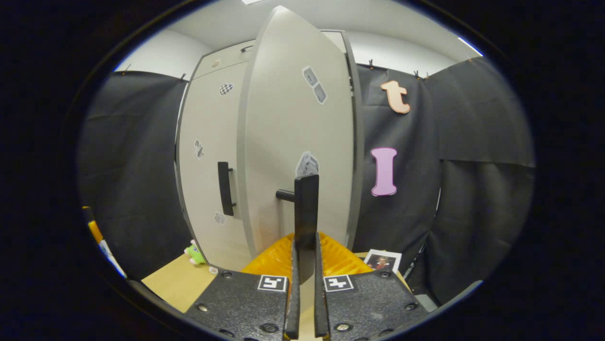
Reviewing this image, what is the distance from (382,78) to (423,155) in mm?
470

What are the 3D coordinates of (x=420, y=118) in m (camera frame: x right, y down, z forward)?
(0.558, -0.288, 0.534)

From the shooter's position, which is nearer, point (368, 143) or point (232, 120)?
point (232, 120)

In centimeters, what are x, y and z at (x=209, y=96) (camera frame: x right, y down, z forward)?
(-19.0, -17.5, 23.9)

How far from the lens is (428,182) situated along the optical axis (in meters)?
0.549

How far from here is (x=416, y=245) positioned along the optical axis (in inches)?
22.77

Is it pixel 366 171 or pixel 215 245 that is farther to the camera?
pixel 366 171

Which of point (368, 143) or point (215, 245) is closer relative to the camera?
point (215, 245)

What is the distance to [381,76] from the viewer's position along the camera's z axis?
21.61 inches

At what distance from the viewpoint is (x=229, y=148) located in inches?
9.62

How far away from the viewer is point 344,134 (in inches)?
8.21

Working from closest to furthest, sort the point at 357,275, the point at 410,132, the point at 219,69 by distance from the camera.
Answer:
the point at 357,275, the point at 219,69, the point at 410,132

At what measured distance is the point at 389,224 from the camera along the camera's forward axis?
59.5 centimetres

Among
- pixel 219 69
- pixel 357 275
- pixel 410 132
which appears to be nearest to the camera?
pixel 357 275

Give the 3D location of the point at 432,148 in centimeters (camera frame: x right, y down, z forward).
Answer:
(62.5, -12.5, 53.3)

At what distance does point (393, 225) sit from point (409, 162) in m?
0.344

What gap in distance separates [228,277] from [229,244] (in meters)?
0.270

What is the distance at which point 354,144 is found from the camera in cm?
21.6

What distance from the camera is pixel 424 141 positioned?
540 millimetres

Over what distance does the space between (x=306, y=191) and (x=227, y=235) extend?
0.840 feet

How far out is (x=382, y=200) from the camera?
0.593 meters

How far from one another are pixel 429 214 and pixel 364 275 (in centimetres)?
81.2

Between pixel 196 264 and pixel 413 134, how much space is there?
1063mm
